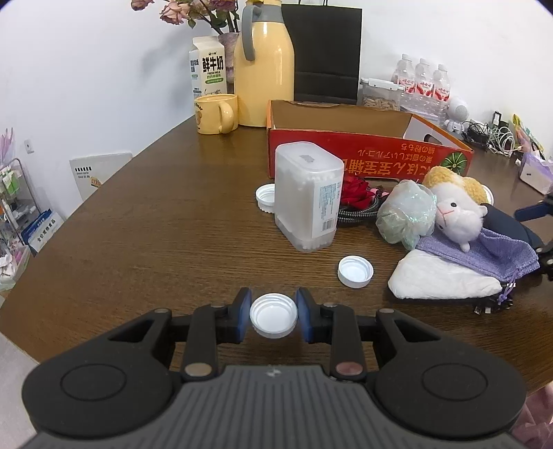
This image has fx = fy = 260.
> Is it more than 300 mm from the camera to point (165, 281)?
No
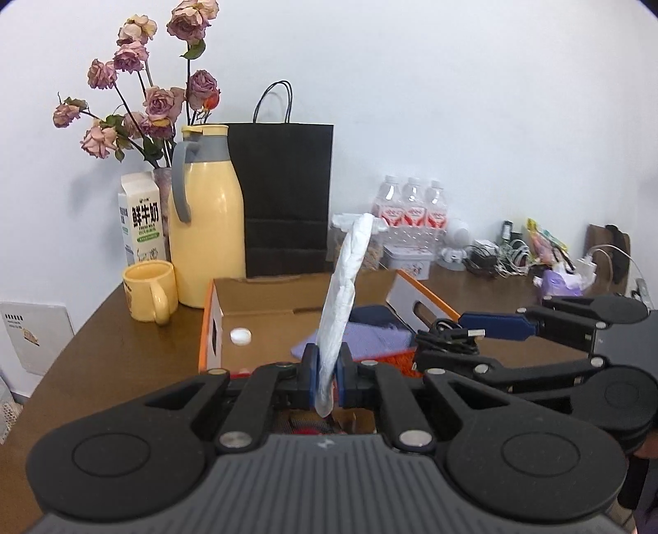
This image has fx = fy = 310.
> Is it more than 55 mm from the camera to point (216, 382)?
Yes
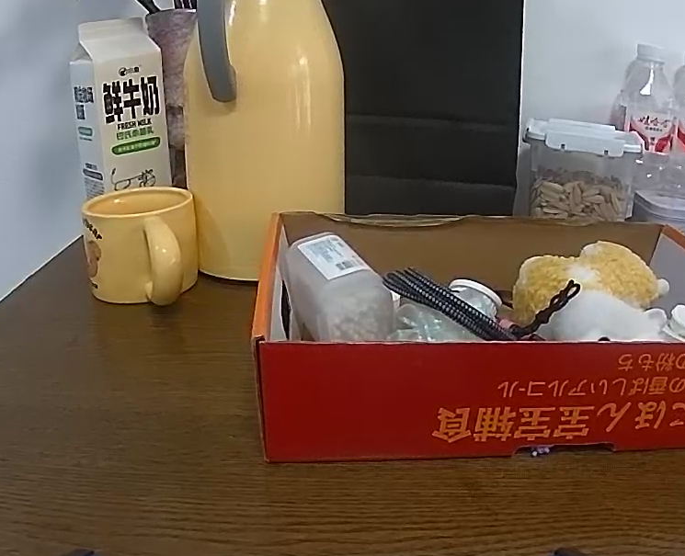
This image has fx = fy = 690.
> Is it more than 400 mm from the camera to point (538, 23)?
Yes
